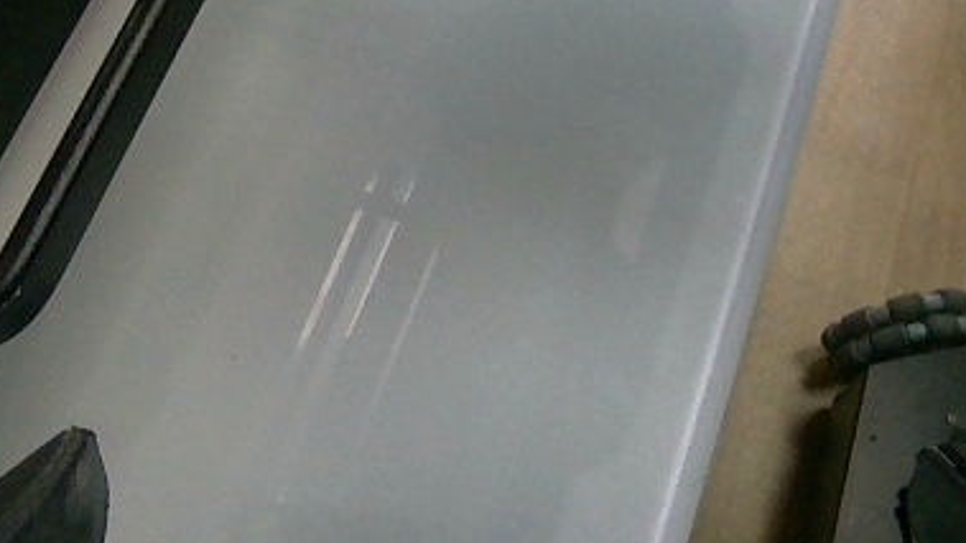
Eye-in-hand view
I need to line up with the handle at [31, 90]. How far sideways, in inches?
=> left 3.4
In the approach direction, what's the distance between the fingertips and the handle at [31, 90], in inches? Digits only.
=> 4.9
